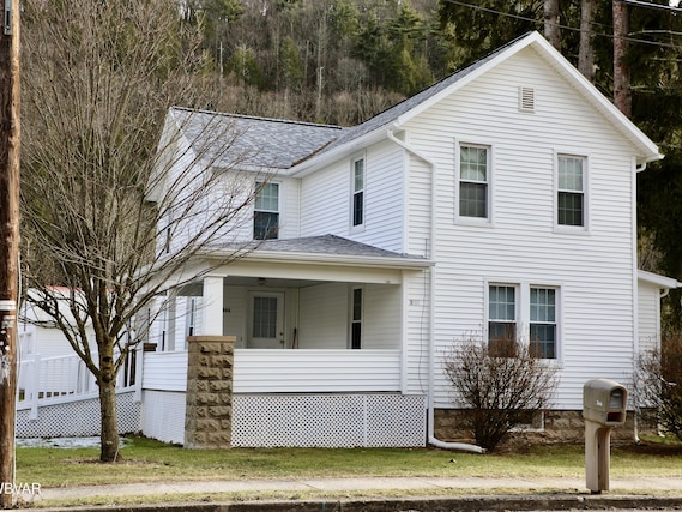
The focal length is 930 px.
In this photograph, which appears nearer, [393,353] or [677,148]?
[393,353]

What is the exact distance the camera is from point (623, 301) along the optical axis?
1963 cm

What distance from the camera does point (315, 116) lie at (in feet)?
179

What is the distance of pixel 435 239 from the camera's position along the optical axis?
18.2 metres

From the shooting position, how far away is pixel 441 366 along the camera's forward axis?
1794 centimetres

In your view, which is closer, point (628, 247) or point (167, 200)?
point (167, 200)

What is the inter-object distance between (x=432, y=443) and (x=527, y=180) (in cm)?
573

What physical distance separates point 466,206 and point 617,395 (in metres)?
8.08

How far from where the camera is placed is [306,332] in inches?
850

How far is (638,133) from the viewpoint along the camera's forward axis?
19.8 meters

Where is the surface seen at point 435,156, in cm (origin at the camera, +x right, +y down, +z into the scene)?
(187, -197, 1839)

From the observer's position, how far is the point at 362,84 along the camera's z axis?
65.0 m

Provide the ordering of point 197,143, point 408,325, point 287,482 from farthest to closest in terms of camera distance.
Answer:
point 408,325 > point 197,143 > point 287,482

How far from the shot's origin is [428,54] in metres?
66.2

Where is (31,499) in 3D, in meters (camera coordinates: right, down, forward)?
(-3.22, 2.54, 9.62)

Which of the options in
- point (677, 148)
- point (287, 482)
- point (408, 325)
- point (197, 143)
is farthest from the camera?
point (677, 148)

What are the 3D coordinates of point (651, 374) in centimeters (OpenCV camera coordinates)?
(596, 228, 1793)

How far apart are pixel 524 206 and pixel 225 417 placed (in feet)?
24.6

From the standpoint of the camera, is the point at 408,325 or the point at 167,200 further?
the point at 408,325

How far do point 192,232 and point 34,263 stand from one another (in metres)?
6.89

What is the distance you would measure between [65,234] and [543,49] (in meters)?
11.1

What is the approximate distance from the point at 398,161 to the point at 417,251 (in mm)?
1834

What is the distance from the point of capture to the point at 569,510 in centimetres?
1076
